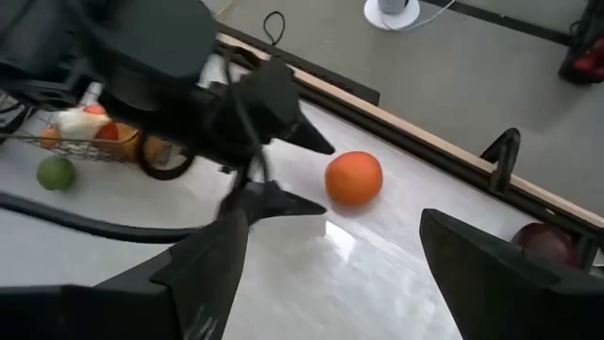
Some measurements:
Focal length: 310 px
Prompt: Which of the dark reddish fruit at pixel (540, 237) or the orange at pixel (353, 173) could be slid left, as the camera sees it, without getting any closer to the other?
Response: The orange.

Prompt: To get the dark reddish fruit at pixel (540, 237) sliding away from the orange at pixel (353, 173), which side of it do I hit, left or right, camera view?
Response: Left.

